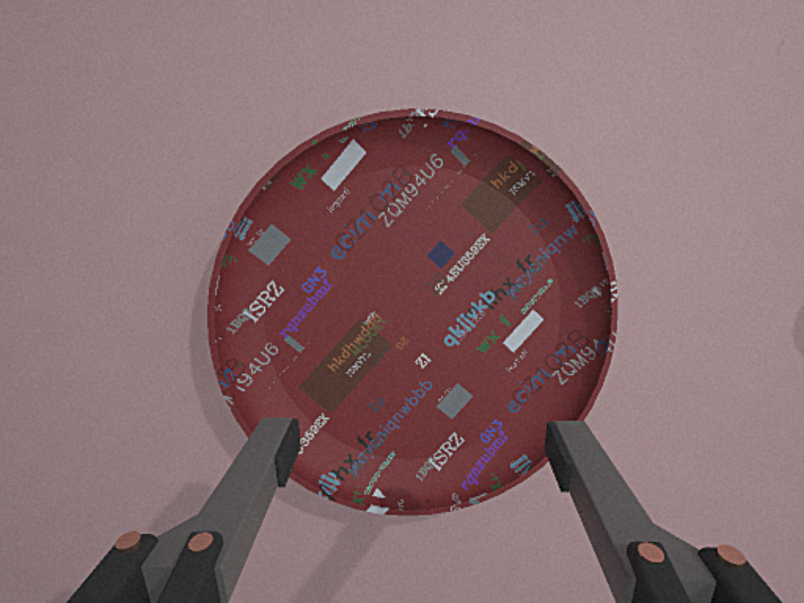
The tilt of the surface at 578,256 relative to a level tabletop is 30 deg.
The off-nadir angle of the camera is 10 deg.
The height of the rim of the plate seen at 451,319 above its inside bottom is 1.4 centimetres.
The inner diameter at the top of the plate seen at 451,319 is 16.2 centimetres.
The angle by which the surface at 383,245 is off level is 0 deg.
